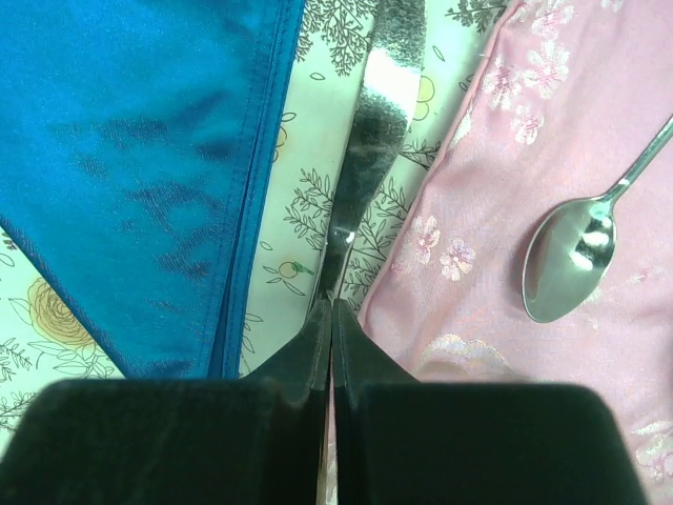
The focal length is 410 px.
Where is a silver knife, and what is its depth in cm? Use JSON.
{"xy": [391, 81], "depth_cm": 16.0}
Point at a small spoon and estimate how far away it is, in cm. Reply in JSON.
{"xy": [571, 249], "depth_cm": 16.3}
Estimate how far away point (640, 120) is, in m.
0.156
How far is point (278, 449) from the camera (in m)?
0.042
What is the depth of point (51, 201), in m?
0.181
